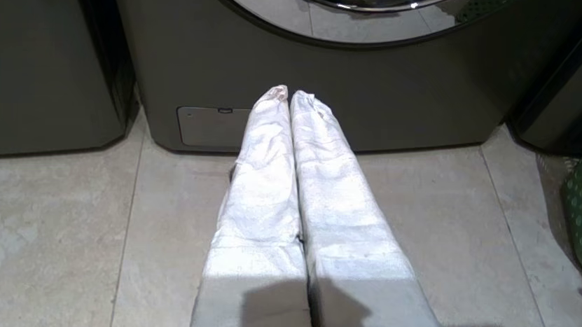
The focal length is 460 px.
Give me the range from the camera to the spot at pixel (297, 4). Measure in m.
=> approximately 0.572m
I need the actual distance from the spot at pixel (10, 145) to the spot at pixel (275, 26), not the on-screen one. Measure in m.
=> approximately 0.546m
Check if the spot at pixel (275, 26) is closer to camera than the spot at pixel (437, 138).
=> yes
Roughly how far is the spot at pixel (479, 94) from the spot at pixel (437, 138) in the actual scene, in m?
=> approximately 0.126m
